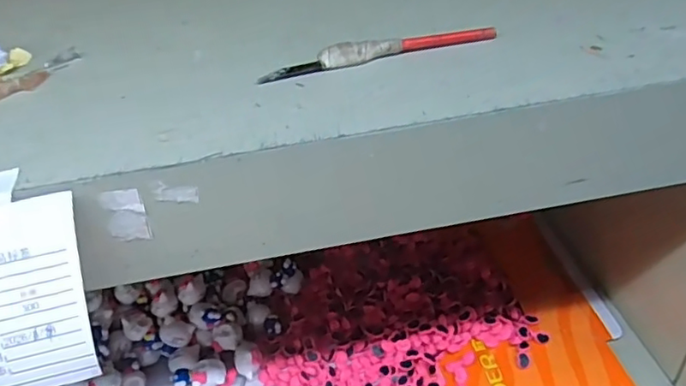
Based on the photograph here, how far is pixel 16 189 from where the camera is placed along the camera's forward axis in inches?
8.75

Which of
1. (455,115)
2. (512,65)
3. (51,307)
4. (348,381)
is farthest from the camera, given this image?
(348,381)

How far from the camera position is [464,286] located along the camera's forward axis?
0.50m

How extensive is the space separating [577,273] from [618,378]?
11.2 centimetres

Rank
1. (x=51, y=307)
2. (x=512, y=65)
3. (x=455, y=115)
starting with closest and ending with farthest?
(x=51, y=307), (x=455, y=115), (x=512, y=65)

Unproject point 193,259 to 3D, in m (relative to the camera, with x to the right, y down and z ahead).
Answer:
(-0.067, 0.030, 0.258)

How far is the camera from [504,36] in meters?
0.30

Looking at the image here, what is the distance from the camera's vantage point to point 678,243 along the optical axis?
1.308 feet

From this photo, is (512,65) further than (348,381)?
No

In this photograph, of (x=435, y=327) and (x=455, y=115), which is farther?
(x=435, y=327)

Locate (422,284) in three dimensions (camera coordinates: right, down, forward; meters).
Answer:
(0.068, 0.078, 0.499)

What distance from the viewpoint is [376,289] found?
504 mm

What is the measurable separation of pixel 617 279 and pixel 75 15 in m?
0.45

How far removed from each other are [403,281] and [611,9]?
277mm

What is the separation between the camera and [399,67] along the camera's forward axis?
27.8 centimetres

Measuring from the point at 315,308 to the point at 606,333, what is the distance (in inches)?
9.24

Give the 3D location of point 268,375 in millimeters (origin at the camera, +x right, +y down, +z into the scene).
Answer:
(-59, 143, 455)

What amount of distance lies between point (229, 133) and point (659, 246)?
1.087ft

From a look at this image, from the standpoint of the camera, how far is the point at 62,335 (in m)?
0.21

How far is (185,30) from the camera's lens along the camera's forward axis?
33.5 cm

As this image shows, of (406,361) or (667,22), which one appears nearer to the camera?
(667,22)

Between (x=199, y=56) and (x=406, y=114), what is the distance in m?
0.13

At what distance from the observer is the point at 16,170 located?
0.757 ft
